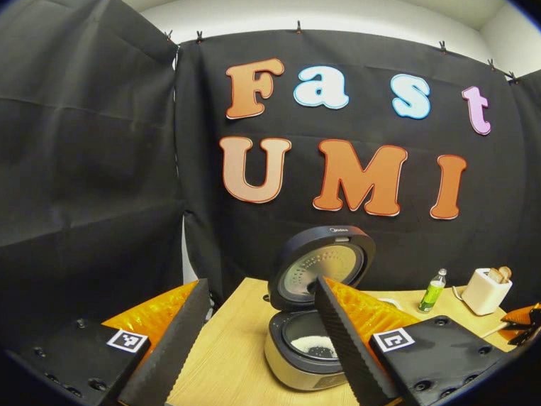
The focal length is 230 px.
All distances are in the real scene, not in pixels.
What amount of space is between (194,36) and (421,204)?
1.417 meters

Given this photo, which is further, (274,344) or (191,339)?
(274,344)

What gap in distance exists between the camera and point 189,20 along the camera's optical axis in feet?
2.644

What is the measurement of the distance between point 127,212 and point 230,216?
467 mm

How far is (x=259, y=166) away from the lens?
921 mm

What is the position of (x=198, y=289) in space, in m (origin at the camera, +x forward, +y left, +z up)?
(0.137, 0.047, -0.066)

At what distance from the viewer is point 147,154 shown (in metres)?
0.798

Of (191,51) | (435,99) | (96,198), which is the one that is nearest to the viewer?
(96,198)

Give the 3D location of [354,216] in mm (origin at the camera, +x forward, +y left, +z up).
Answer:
(837, -327, -62)

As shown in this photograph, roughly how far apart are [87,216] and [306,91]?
3.074 feet

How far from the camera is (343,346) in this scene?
0.088 m

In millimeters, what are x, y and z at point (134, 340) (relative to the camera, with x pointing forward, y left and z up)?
(66, 55, -68)

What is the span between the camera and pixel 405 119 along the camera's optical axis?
2.394 feet

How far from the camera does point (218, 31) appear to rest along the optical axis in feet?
2.655

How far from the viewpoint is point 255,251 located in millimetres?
1013

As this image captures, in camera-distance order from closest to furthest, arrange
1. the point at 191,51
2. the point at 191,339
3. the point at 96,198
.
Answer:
1. the point at 191,339
2. the point at 96,198
3. the point at 191,51

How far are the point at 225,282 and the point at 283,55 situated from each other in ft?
4.337

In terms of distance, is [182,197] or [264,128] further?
[182,197]

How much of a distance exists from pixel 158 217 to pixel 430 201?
1127mm

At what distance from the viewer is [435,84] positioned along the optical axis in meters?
0.661

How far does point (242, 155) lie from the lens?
0.934 m

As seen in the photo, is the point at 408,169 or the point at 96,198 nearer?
the point at 96,198

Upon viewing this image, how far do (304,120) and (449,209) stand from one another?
0.756 m
